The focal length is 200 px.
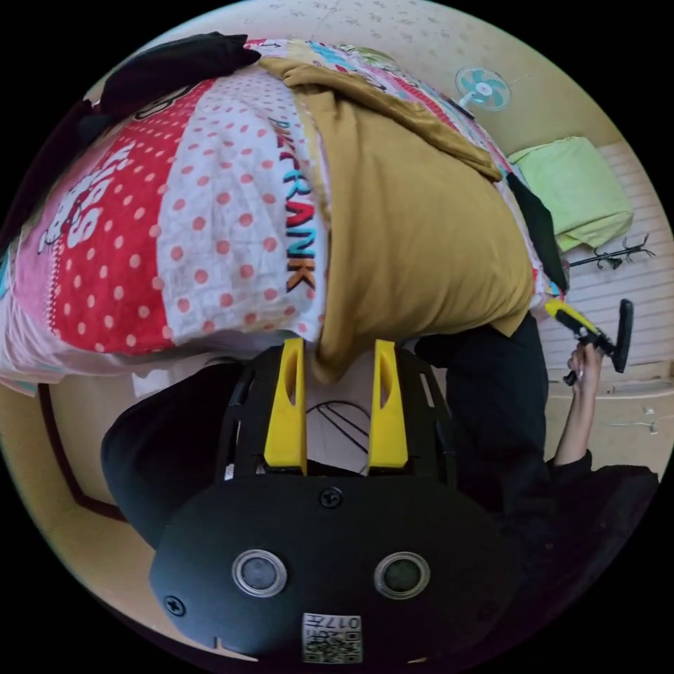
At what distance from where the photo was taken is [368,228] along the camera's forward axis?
120mm

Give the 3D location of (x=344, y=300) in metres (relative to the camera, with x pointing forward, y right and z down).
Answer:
(0.127, 0.003, -0.028)

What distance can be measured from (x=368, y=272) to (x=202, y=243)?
0.10m

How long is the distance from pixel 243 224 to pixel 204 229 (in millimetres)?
23

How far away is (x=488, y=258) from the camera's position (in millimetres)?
189

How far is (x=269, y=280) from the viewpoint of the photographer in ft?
0.37

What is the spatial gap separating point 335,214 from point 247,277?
0.07 metres

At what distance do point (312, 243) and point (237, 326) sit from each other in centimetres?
7.1

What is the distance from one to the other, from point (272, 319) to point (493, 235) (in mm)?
294

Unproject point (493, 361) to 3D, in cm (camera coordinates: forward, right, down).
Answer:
(33.9, 31.8, 3.7)

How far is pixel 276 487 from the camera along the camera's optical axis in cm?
4.7

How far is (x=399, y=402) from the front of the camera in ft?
0.27

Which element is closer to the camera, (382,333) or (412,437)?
(412,437)

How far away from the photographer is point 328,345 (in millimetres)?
145

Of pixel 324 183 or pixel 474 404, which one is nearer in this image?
pixel 324 183

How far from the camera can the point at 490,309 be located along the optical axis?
23.6cm

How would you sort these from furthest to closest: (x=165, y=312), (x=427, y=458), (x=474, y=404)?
(x=474, y=404), (x=165, y=312), (x=427, y=458)

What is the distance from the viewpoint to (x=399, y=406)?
80 mm

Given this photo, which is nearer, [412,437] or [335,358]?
[412,437]

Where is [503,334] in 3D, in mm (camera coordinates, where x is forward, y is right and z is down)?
(339, 350, -19)

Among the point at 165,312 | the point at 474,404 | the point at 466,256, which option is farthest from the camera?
the point at 474,404

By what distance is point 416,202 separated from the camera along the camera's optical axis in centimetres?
13.9

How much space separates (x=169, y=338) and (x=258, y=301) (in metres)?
0.06
